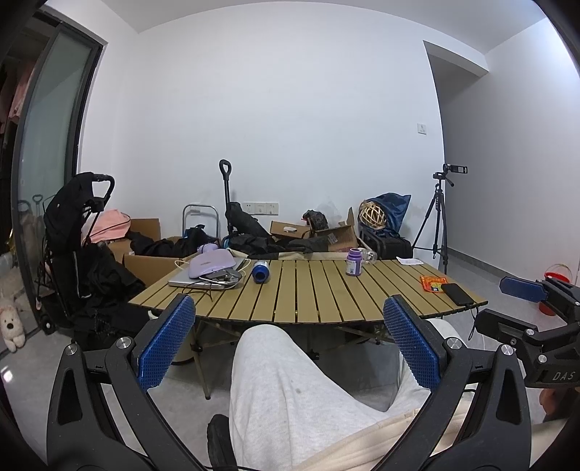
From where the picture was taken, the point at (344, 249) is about 1.18 m away.
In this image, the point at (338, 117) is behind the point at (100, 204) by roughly 0.58 m.
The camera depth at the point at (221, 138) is 1.49 m.
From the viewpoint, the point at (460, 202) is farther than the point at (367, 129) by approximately 0.69 m.
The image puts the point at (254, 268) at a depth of 0.77 m.
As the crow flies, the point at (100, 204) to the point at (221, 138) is 0.97 m.
